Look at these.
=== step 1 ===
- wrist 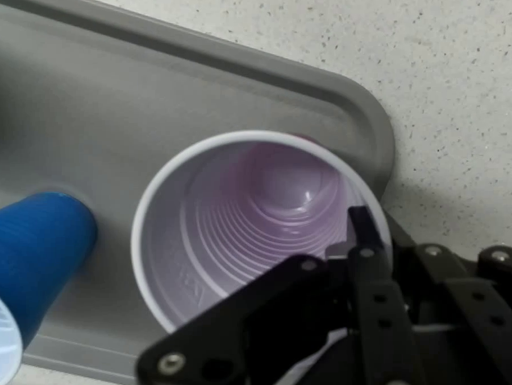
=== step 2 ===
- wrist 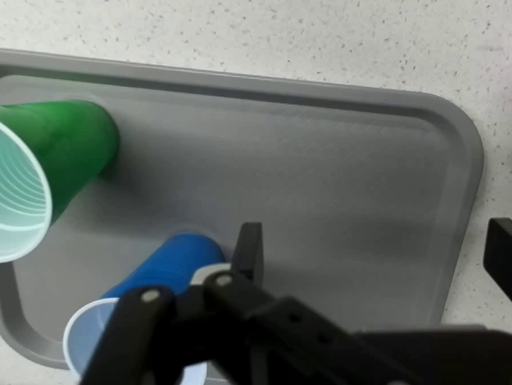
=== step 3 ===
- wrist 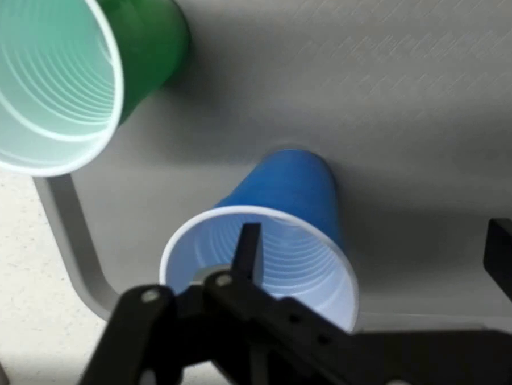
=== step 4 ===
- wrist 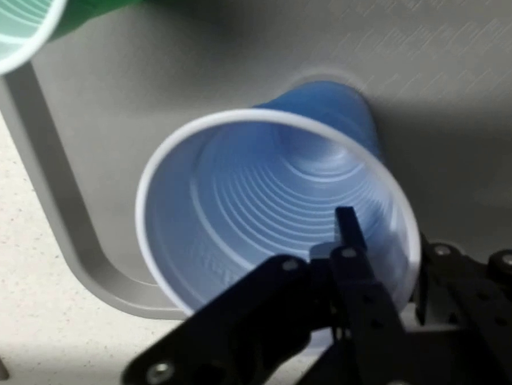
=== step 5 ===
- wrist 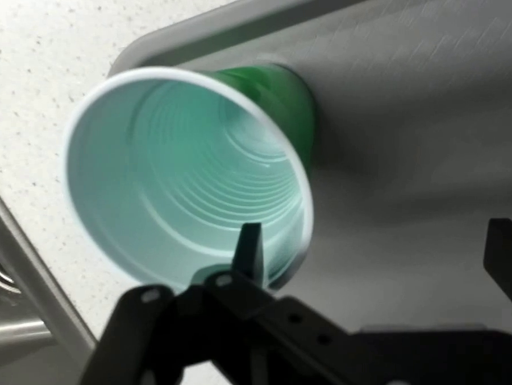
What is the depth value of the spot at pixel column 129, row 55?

24.2 centimeters

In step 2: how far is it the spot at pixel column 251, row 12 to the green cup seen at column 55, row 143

15.6 centimeters

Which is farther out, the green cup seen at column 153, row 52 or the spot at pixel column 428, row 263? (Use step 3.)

the spot at pixel column 428, row 263

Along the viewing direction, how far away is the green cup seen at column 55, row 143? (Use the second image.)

25.7 centimeters

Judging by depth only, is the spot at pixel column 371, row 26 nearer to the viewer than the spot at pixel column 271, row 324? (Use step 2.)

no

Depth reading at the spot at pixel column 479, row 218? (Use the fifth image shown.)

24.0 centimeters

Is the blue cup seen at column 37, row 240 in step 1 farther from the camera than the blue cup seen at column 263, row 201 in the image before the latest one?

yes

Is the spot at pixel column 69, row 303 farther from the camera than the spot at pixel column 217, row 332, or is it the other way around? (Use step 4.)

the spot at pixel column 69, row 303

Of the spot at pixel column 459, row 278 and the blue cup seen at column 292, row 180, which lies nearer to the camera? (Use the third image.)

the blue cup seen at column 292, row 180

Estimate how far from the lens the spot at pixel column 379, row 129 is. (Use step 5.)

23.4 centimeters

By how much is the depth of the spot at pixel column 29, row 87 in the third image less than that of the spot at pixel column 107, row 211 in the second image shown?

15.7 centimeters

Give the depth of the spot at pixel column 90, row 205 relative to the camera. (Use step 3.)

33.8 centimeters

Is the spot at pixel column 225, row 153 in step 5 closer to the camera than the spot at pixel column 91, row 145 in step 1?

yes

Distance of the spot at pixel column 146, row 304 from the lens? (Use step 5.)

10.6 centimeters

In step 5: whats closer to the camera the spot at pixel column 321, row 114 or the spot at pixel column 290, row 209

the spot at pixel column 290, row 209

